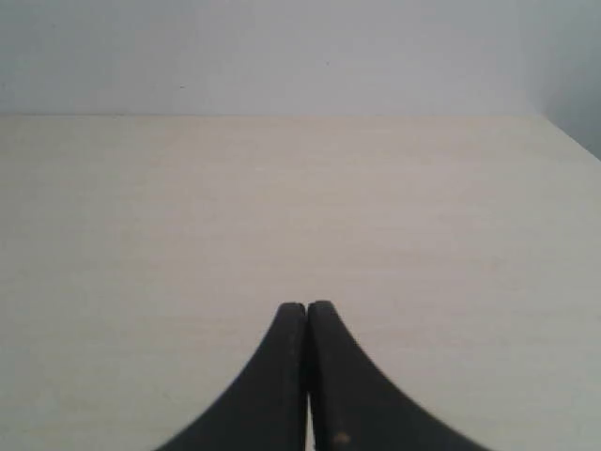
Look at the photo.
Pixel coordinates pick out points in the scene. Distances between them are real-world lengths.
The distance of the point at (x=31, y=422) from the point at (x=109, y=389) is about 2 in.
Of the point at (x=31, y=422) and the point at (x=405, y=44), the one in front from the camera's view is the point at (x=31, y=422).
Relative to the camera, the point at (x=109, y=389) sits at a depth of 12 in.
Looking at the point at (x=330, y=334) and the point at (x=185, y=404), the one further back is the point at (x=185, y=404).
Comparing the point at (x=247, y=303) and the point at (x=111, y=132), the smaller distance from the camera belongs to the point at (x=247, y=303).
